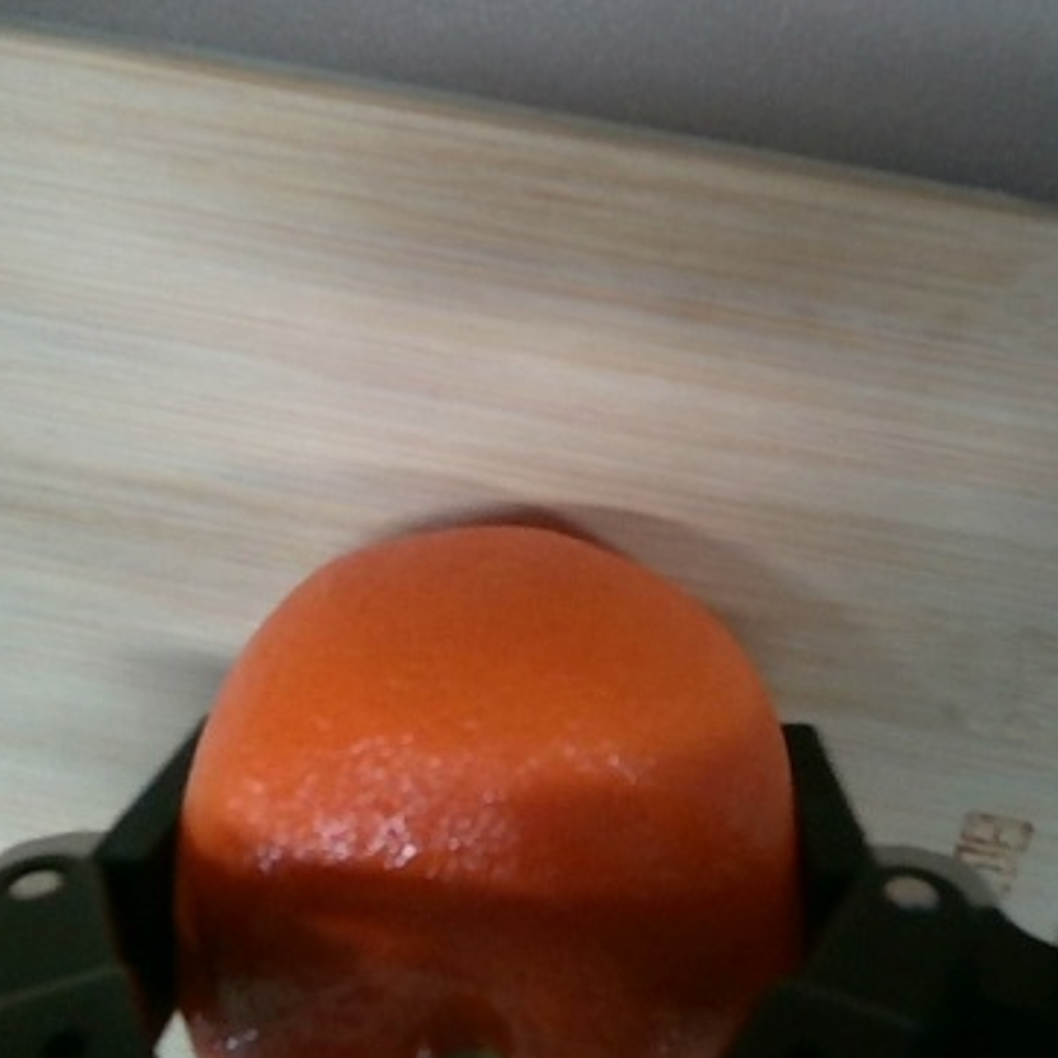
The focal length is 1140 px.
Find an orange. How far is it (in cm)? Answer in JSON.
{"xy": [490, 804], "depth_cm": 11.2}
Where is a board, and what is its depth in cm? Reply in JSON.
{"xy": [48, 341], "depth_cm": 15.2}
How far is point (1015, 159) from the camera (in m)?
0.147
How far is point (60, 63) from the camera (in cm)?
14.1
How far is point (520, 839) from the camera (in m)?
0.111
